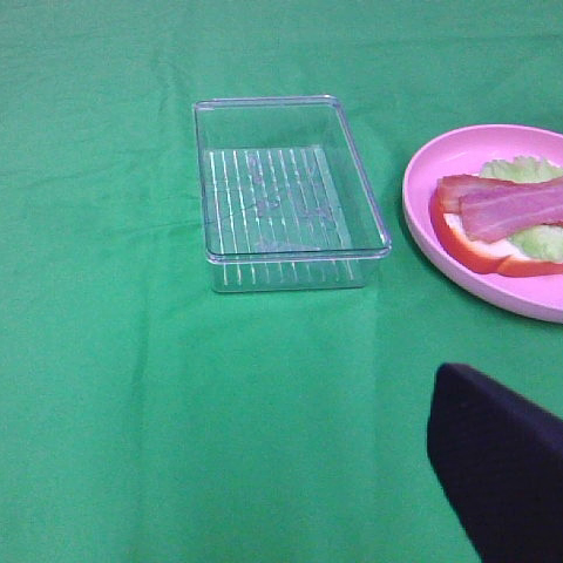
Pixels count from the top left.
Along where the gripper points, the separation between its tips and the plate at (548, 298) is 29 centimeters.
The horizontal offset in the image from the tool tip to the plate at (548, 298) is 26 centimeters right.
